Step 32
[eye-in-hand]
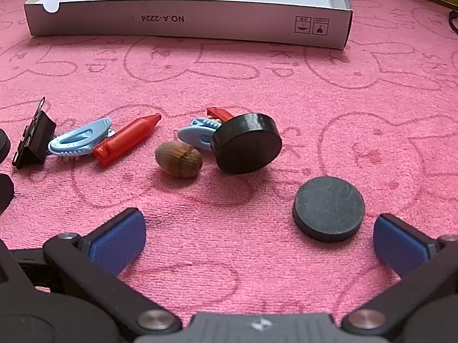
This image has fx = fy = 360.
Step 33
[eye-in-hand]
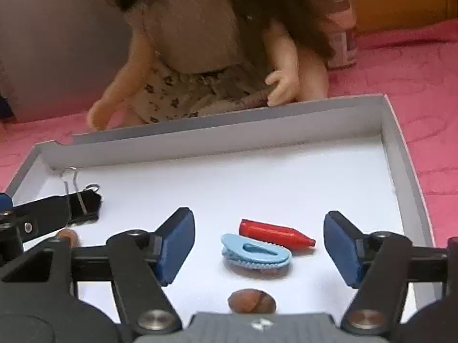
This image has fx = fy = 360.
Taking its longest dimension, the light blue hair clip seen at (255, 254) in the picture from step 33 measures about 38 millimeters.
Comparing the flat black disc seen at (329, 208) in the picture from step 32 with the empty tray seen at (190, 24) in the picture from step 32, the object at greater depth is the empty tray.
